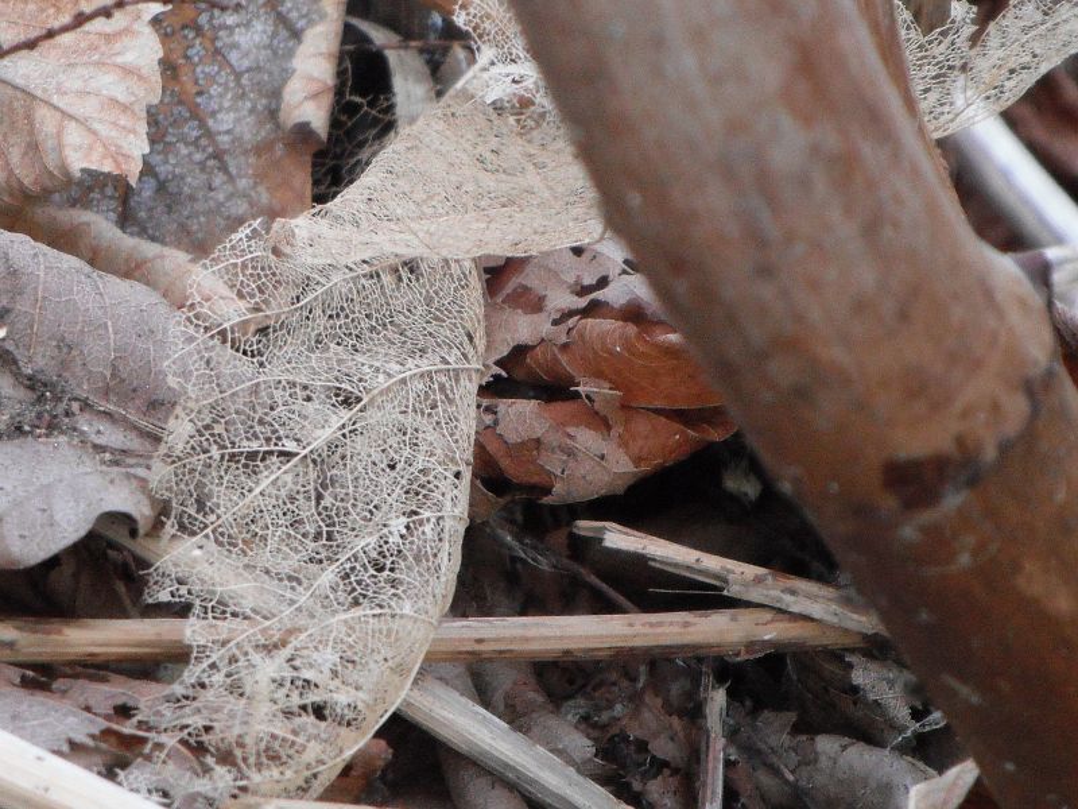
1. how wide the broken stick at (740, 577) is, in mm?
5 mm.
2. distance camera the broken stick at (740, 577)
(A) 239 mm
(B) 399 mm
A
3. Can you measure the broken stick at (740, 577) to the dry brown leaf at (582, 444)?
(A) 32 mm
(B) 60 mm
A
